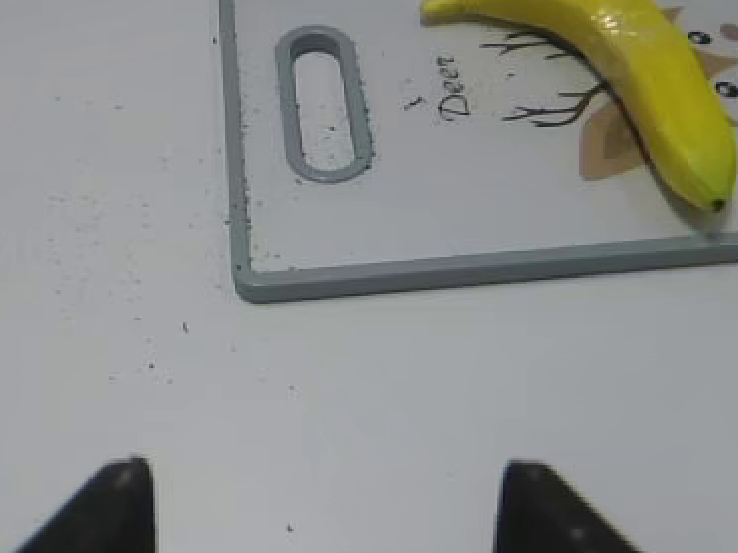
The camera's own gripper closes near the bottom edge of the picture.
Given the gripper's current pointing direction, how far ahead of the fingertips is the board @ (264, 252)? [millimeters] 288 mm more.
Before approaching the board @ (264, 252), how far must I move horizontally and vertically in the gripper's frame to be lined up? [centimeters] Go 2.1 cm left and 6.3 cm down.
